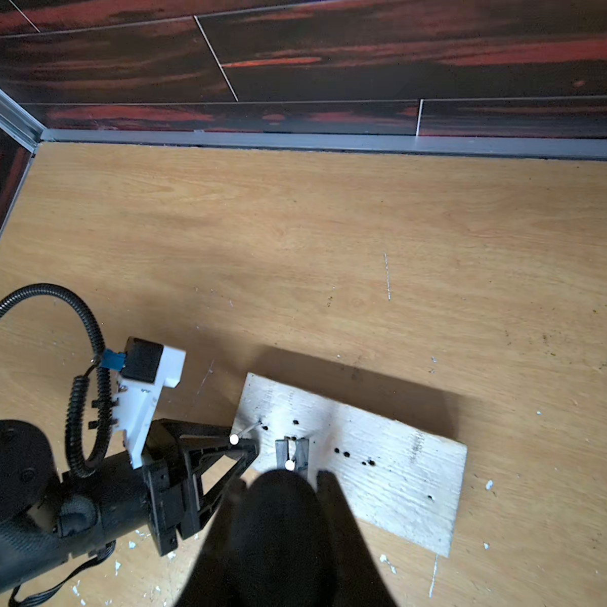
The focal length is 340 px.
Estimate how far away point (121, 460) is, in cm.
25.7
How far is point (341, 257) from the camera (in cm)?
39.2
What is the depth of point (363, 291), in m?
0.38
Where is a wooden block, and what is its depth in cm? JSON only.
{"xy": [400, 469], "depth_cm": 28.6}
